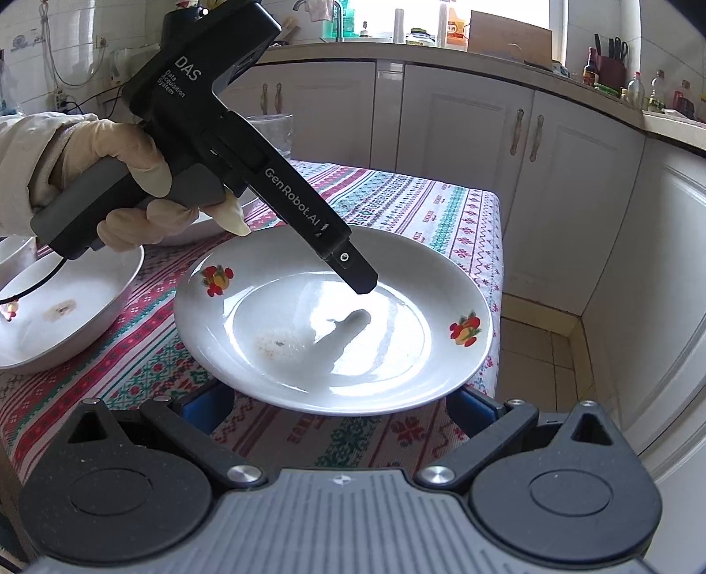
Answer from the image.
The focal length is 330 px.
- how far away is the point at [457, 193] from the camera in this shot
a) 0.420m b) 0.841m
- a
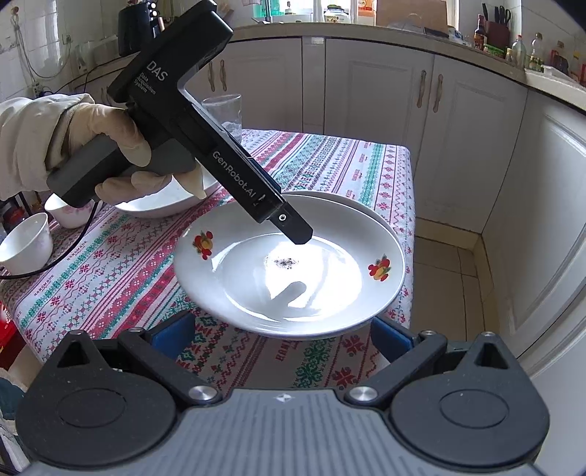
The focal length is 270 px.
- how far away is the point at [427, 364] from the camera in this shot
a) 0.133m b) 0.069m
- b
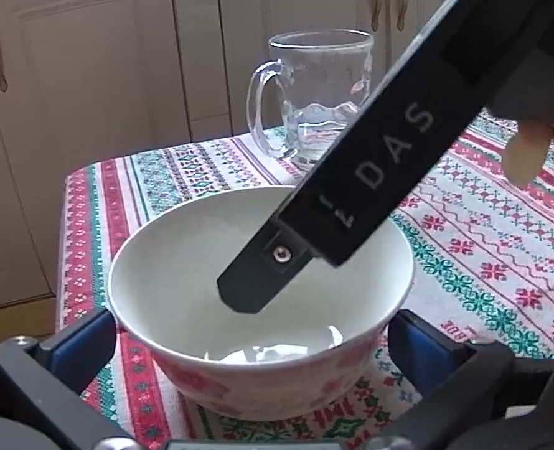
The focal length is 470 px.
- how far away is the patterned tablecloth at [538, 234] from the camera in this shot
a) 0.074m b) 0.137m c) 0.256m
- c
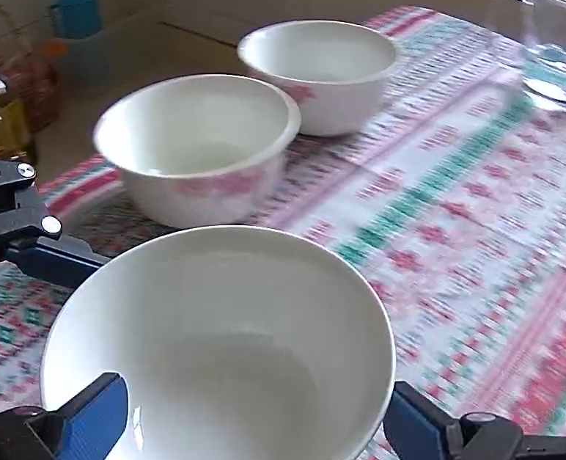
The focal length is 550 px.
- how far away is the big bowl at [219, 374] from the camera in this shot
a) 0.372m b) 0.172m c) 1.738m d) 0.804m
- b
